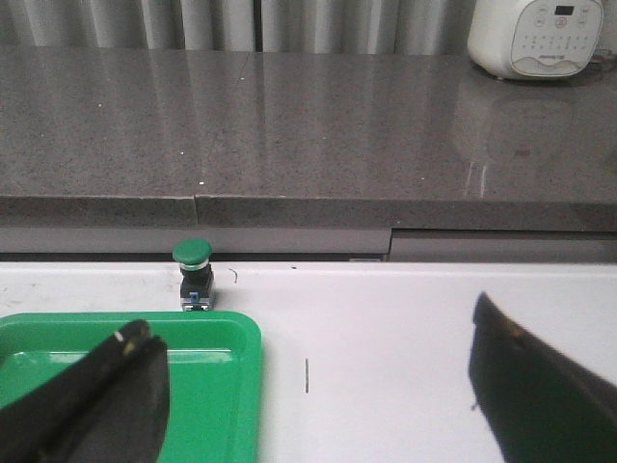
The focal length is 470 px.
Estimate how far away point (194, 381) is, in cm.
42.9
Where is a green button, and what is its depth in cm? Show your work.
Location: (194, 273)
Opposite edges: (181, 275), (212, 273)
Size in pixels = sqrt((212 - 181)^2 + (275 - 273)^2) = 31 px
True size: about 3.2 cm
Distance = focal length * true size / size in pixels = 470 * 3.2 / 31 = 48.5 cm
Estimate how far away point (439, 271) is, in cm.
57.0
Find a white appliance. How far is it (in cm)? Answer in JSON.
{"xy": [540, 37], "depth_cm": 82.4}
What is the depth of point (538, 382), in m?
0.085
